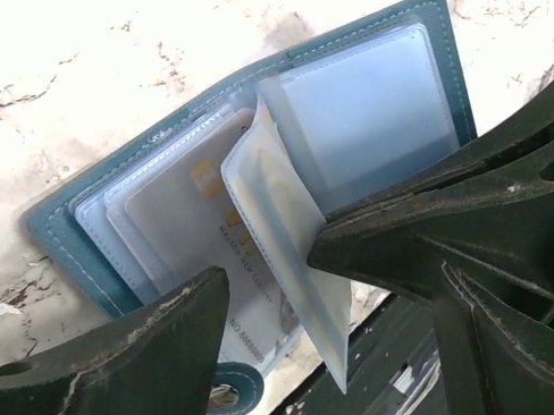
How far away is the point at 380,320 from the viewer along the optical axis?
252mm

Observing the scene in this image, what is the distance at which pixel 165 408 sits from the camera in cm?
10.1

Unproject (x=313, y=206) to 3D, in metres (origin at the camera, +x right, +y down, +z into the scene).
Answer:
(0.013, 0.000, 0.167)

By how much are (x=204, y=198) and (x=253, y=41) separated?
0.201 feet

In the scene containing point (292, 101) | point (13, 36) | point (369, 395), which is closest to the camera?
point (13, 36)

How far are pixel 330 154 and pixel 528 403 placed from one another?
0.402ft

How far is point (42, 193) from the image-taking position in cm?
14.4

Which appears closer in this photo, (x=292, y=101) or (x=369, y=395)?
(x=292, y=101)

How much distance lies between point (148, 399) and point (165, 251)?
69 millimetres

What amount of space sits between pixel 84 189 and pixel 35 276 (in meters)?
0.027

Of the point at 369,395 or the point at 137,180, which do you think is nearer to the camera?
the point at 137,180

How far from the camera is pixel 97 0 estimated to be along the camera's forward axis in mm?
147

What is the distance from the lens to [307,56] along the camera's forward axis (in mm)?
170

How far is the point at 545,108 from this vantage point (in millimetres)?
141

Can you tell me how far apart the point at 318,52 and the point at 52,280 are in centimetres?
10.8

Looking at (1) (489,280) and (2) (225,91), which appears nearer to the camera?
(1) (489,280)

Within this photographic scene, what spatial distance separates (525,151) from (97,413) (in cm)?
13.0

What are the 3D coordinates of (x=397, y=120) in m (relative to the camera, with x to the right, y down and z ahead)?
(0.045, -0.032, 0.177)

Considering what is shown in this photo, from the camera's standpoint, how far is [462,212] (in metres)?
0.140

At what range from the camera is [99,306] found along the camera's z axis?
154mm

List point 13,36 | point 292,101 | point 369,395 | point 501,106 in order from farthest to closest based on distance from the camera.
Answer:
point 501,106, point 369,395, point 292,101, point 13,36

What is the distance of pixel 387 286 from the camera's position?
161 mm

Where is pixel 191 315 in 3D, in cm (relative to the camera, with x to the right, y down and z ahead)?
(-1.9, 2.5, 11.7)
